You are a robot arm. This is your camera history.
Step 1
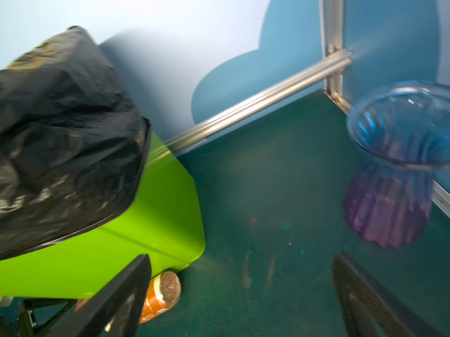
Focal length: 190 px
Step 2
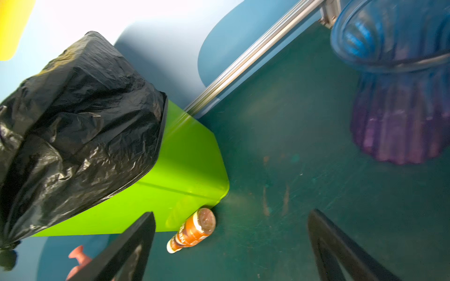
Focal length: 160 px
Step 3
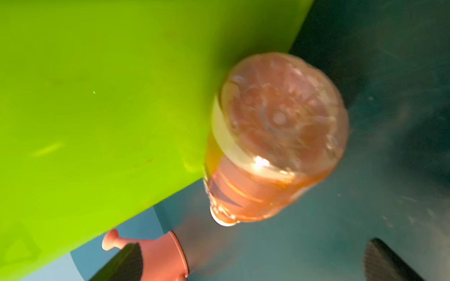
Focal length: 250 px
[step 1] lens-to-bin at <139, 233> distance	11.6in
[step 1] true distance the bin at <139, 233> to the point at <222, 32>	16.3in
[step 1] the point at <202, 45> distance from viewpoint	16.8in
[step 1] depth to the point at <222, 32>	16.3in
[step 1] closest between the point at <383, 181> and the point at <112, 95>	The point at <383, 181>
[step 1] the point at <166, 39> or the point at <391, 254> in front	The point at <391, 254>
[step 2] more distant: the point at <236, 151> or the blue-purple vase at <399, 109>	The point at <236, 151>
